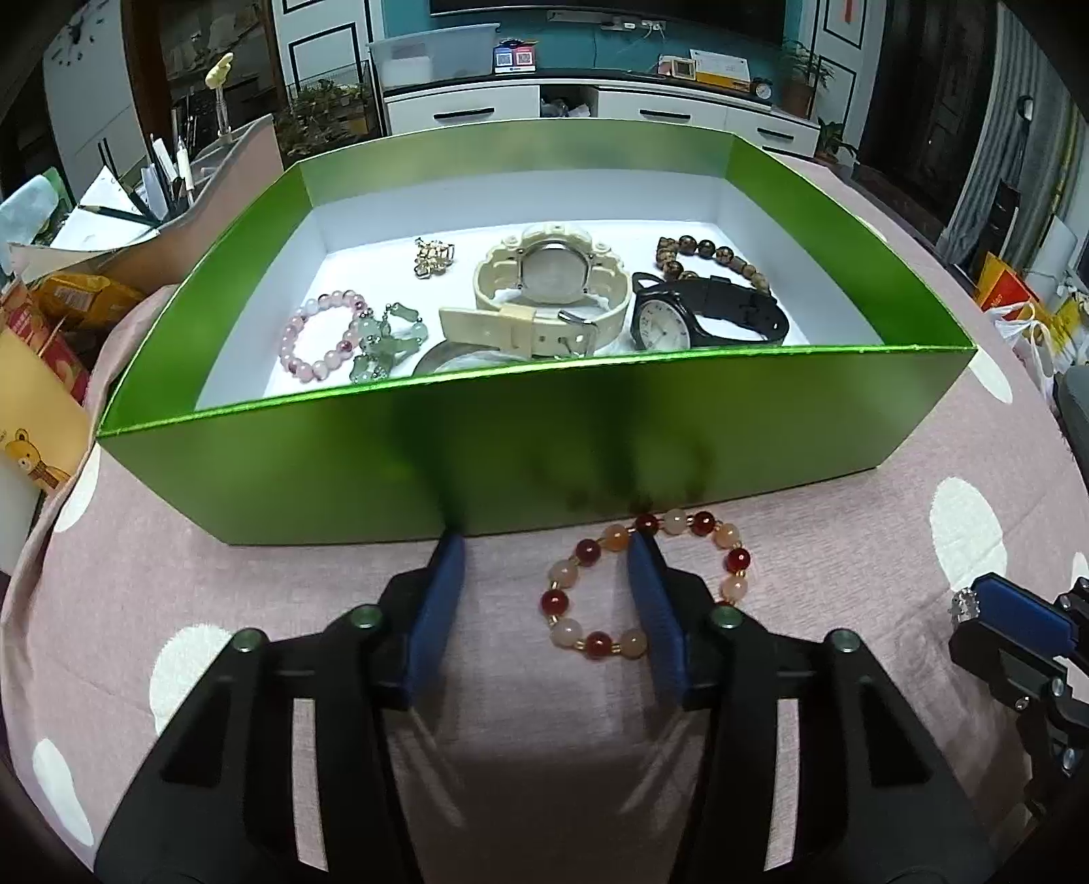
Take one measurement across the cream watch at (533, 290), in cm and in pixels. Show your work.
Real size ≈ 6.4 cm
Edges: (475, 292), (630, 289)
Apparent size = √((630 - 475)² + (292 - 289)²) = 155 px
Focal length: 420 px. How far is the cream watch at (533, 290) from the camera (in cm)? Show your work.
Distance = focal length · real size / apparent size = 420 · 6.4 / 155 = 17.3 cm
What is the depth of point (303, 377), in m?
0.165
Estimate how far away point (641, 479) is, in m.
0.108
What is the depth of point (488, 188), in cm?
22.0
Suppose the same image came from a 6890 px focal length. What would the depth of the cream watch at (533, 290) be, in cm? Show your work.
Distance = focal length · real size / apparent size = 6890 · 6.4 / 155 = 284.5 cm
